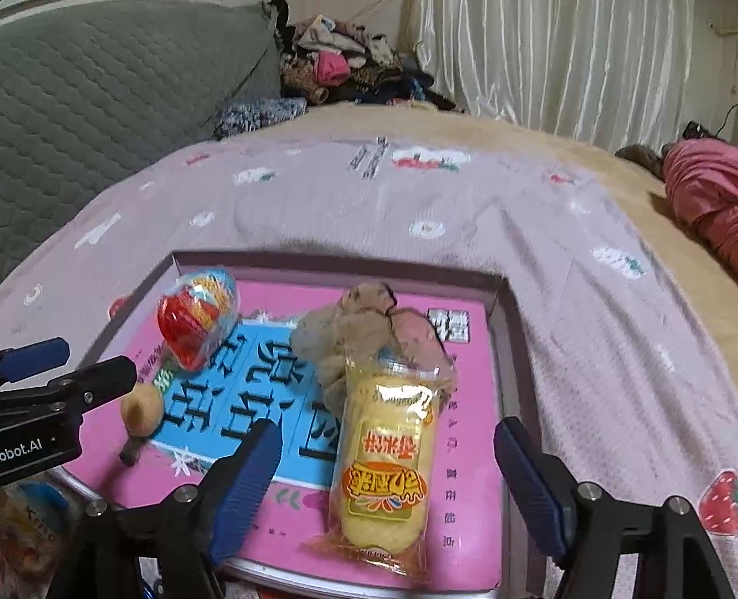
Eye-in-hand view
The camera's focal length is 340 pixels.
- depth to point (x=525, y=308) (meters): 0.259
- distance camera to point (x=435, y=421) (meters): 0.145
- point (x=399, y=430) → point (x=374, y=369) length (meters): 0.037
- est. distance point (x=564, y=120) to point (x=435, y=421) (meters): 2.567
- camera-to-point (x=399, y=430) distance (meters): 0.138
